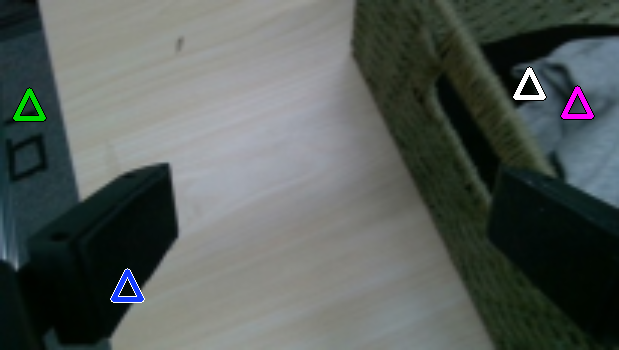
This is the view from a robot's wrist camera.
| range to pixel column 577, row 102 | 7.2 inches. |
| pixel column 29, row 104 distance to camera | 39.3 inches. |
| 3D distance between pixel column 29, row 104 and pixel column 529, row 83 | 51.5 inches. |
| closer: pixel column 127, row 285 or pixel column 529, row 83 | Pixel column 127, row 285. |
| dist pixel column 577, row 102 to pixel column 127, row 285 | 9.4 inches. |
